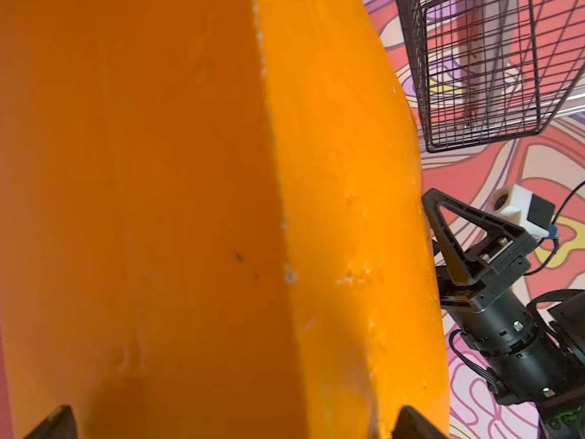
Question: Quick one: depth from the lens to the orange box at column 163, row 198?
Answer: I'd estimate 7.3 cm.

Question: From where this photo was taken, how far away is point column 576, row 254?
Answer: Roughly 66.7 cm from the viewpoint.

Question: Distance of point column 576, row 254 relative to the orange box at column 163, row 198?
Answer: 77.5 cm or so.

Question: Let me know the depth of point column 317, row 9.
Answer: 10.2 cm from the camera.

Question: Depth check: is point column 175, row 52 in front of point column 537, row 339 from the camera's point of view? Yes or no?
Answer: yes

